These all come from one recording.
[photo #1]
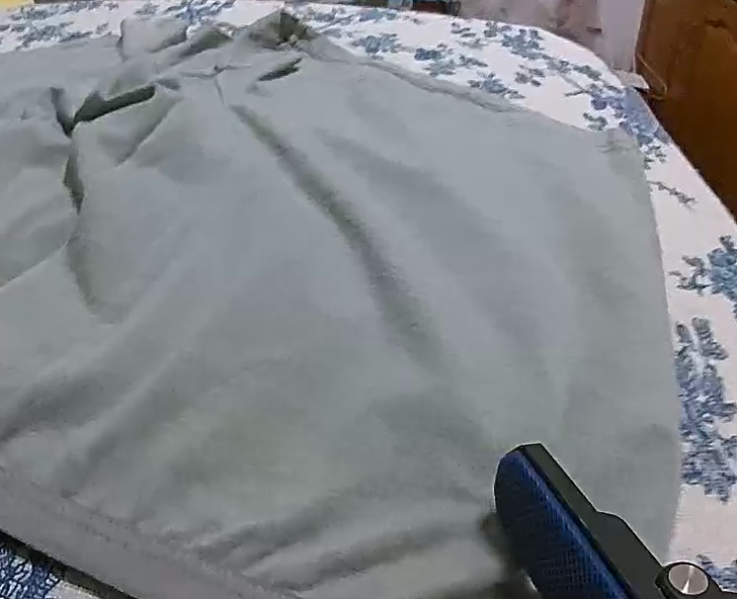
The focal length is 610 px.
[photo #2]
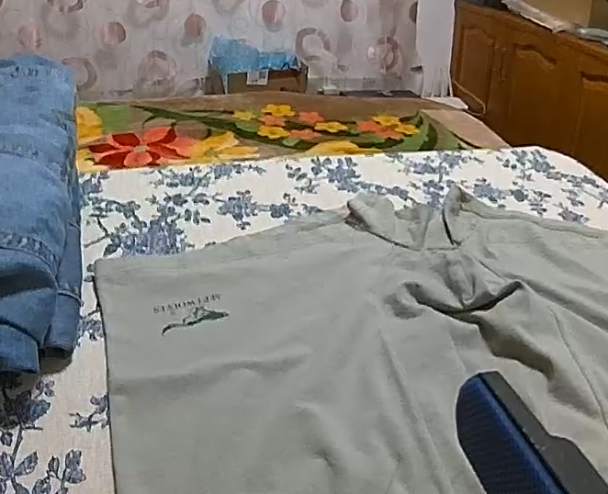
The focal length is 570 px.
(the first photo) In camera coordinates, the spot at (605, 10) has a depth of 6 feet.
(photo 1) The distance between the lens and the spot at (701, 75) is 5 feet.
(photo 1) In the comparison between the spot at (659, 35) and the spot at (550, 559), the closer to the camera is the spot at (550, 559).
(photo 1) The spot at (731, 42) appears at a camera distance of 4 feet.
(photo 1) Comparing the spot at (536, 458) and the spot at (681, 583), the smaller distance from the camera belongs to the spot at (681, 583).
